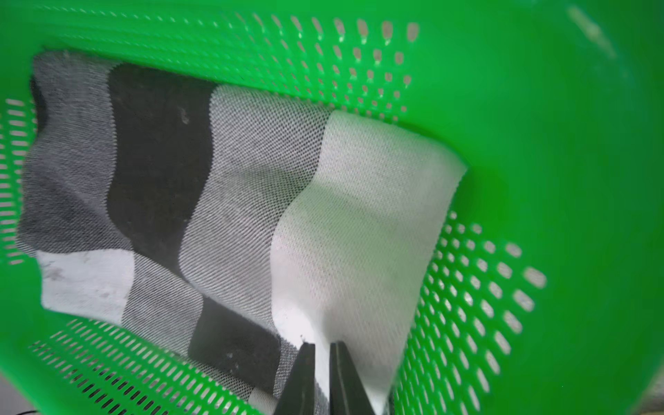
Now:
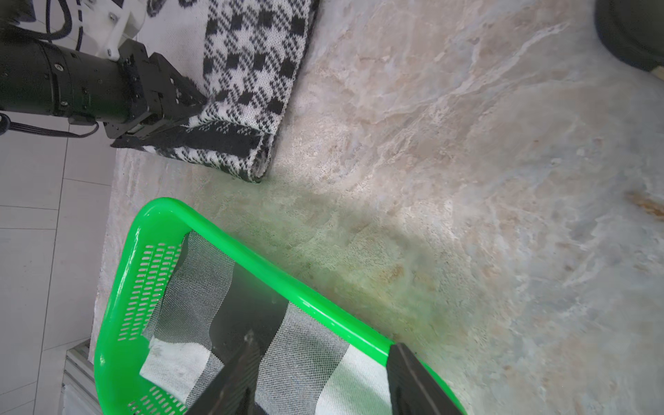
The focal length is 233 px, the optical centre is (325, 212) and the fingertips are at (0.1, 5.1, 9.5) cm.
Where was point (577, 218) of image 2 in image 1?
out of view
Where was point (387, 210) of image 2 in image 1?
out of view
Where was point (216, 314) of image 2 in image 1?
[111, 185]
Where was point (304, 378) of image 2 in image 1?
[253, 224]
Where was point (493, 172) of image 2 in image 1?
out of view
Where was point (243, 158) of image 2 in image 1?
out of view
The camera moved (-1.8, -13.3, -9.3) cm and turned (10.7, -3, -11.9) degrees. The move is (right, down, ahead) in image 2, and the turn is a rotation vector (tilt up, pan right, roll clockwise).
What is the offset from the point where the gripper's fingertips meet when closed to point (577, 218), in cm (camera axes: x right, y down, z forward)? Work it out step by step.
Same point in image 1: out of view, so can't triangulate
Estimated depth ≈ 19.3 cm
Right of the camera = (x - centre x) × depth / focal length = (577 - 325) × 19.3 / 233 = 20.9 cm
Down from the camera = (y - centre y) × depth / focal length = (218 - 212) × 19.3 / 233 = 0.5 cm
Offset = (right, down, depth) - fingertips = (20.9, 0.5, 19.3) - (0.1, 5.1, 9.5) = (20.8, -4.6, 9.8) cm
Would the fingertips close on that exact spot? no
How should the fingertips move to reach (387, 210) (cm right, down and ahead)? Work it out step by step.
Same point in image 1: out of view, so can't triangulate
Estimated depth ≈ 25.6 cm
Right of the camera ≈ 6.7 cm
Down from the camera ≈ -0.1 cm
Offset = (right, down, depth) - fingertips = (6.7, -0.1, 25.6) - (0.1, 5.1, 9.5) = (6.6, -5.2, 16.1) cm
Would the fingertips close on that exact spot? no
